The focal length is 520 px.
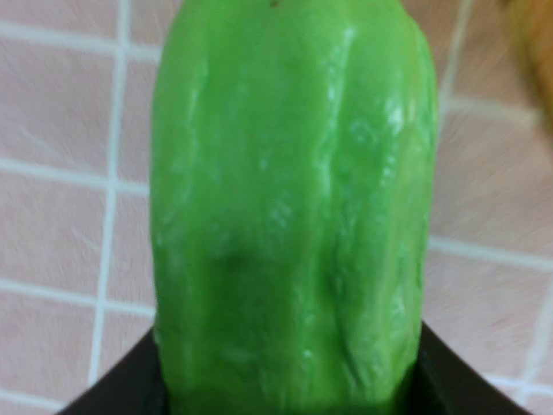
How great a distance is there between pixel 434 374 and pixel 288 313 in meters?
0.031

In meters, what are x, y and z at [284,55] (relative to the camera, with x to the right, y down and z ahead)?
(0.001, -0.020, 0.069)

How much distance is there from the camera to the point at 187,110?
0.070 meters

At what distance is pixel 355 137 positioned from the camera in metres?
0.070

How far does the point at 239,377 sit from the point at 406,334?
1.04 inches

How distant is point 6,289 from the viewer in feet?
0.547

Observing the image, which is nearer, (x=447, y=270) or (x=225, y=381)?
(x=225, y=381)

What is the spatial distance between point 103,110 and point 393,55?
0.101 metres

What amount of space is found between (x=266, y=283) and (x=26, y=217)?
118mm

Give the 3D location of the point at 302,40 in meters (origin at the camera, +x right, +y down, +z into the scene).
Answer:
(0.003, -0.022, 0.069)

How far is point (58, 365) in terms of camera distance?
0.172 metres

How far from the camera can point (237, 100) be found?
0.069 metres

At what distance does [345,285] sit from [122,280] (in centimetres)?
10.9

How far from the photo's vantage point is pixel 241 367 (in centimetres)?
7.1

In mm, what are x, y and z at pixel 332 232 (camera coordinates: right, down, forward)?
(8, 3, 70)

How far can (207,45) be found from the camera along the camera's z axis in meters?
0.071

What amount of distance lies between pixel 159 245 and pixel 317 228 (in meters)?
0.022

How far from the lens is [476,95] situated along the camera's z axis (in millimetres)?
138

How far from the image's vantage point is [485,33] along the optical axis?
133 millimetres

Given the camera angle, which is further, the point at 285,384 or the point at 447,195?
the point at 447,195

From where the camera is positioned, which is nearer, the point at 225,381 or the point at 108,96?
the point at 225,381
